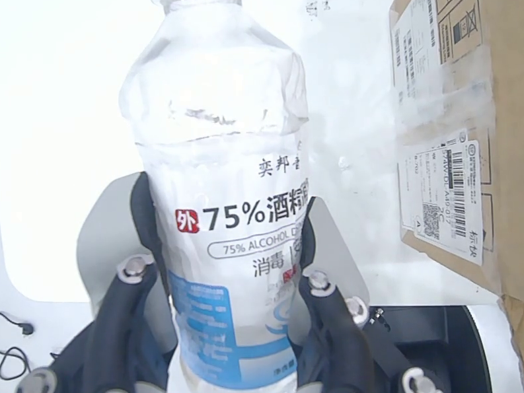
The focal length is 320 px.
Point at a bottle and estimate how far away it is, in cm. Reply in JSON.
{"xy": [213, 100], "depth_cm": 8.8}
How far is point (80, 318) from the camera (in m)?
1.08
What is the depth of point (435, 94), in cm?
21.7
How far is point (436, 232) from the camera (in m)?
0.23
